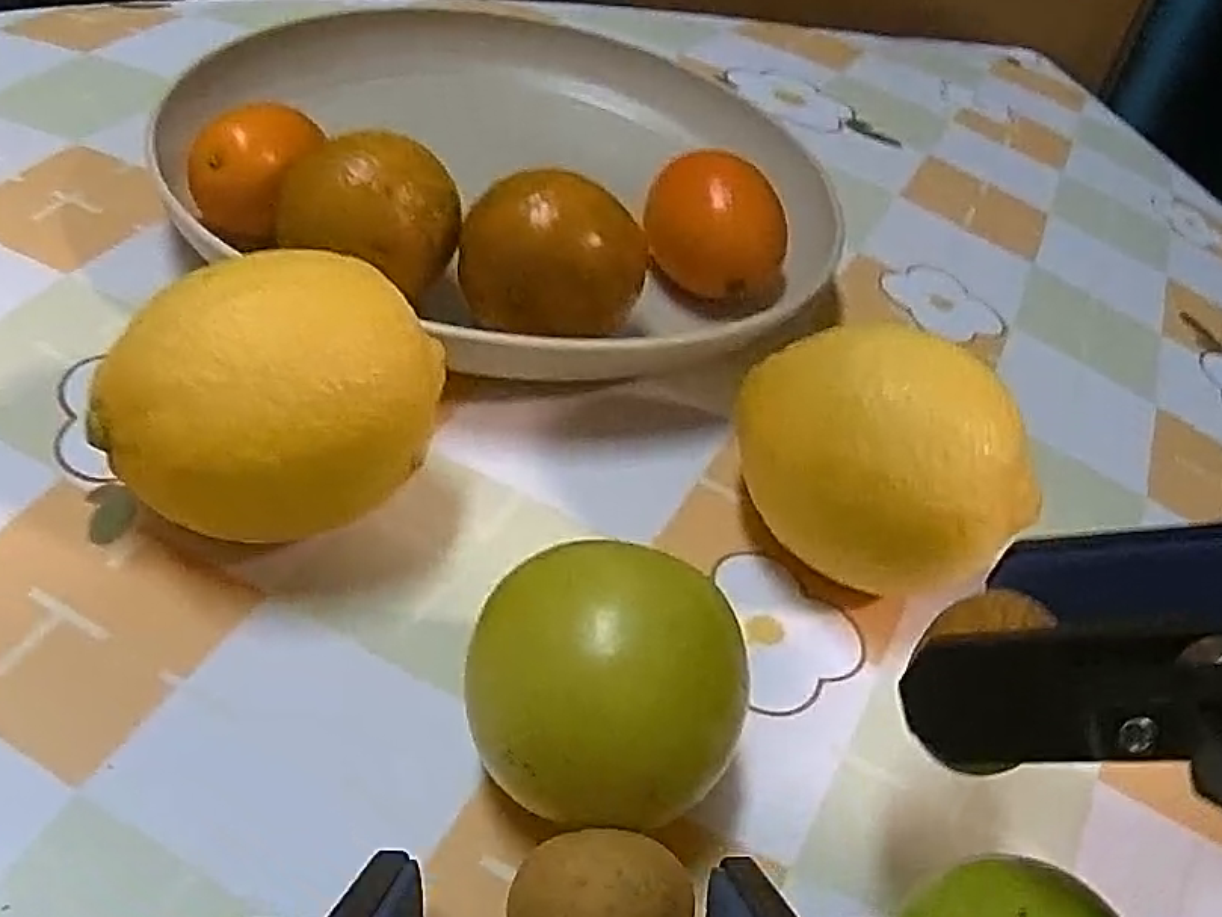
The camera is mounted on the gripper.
Q: Test: the green apple located at (604,651) width greater than 8 cm? Reply YES or NO.
A: NO.
Q: Which has more distance from the camera: the beige plate or the green apple located at (604,651)?
A: The beige plate.
